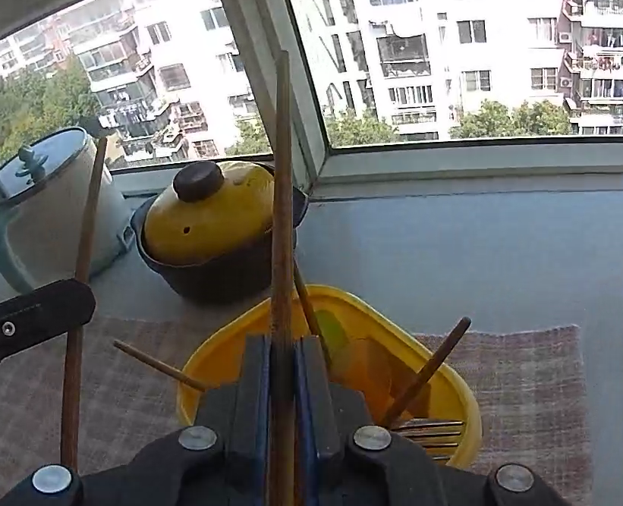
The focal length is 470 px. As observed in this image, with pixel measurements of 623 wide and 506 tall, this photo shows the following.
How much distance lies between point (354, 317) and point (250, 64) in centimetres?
33.5

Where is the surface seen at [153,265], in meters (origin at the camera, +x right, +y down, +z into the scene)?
(-0.149, 0.013, 0.426)

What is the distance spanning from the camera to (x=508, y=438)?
0.301 metres

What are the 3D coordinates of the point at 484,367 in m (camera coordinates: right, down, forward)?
(0.139, 0.092, 0.350)

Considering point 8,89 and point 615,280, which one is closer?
point 615,280

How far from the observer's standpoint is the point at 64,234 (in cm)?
49.9

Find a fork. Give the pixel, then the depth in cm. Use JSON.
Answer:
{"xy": [433, 433], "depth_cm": 19.8}

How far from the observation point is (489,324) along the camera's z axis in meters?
0.380

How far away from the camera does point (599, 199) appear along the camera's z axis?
0.450m

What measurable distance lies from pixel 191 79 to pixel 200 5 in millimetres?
105

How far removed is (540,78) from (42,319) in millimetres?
520

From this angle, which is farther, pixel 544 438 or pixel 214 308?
pixel 214 308

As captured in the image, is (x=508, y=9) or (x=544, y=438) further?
(x=508, y=9)

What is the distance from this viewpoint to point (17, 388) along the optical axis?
43.4cm

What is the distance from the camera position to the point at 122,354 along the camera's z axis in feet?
1.455

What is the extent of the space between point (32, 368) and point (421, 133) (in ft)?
1.760

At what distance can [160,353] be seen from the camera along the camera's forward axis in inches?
17.16

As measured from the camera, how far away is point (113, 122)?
63.4 centimetres
